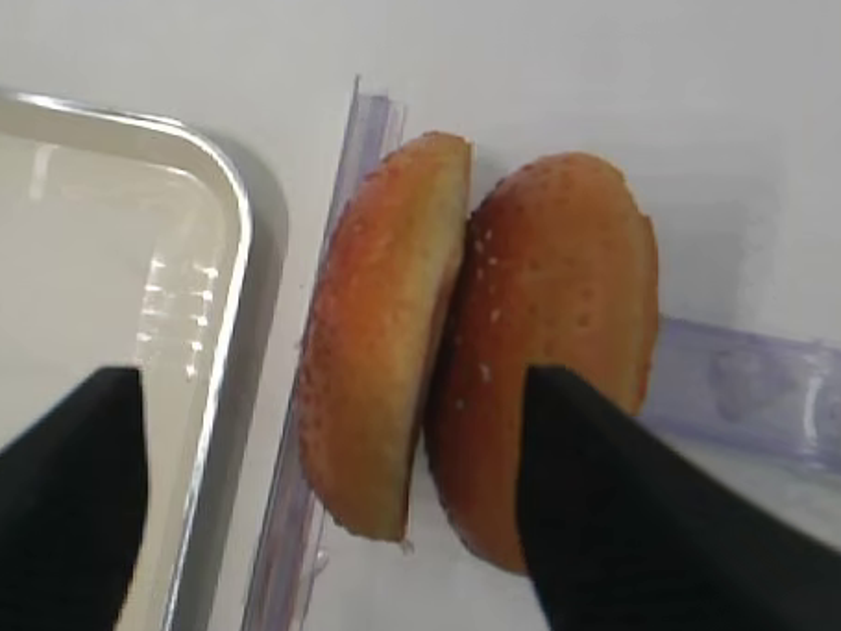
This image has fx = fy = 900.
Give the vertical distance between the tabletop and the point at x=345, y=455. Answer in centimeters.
8.6 centimetres
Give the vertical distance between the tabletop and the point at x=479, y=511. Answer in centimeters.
7.9 centimetres
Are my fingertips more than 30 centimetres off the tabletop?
no
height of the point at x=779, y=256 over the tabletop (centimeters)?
0.0 centimetres
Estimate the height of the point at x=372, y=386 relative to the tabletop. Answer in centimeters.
9.5 centimetres
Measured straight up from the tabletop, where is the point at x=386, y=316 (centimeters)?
9.7 centimetres
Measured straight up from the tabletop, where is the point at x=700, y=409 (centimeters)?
0.0 centimetres
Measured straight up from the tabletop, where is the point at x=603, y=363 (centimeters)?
9.6 centimetres
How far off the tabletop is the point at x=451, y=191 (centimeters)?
8.8 centimetres
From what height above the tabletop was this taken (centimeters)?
26.8 centimetres
